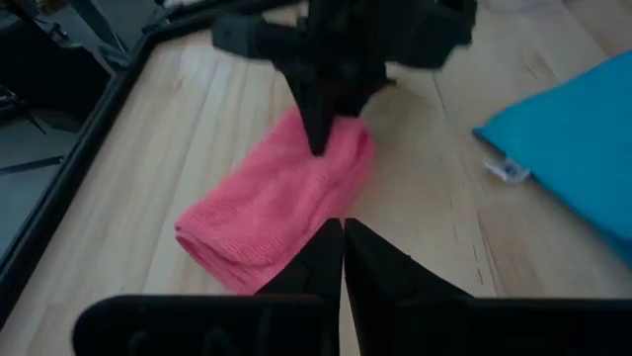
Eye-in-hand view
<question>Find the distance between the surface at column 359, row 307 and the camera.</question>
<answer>roughly 82 mm</answer>
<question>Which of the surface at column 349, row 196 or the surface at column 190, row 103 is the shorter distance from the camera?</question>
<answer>the surface at column 349, row 196</answer>
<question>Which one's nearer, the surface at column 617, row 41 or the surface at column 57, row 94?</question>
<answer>the surface at column 617, row 41</answer>
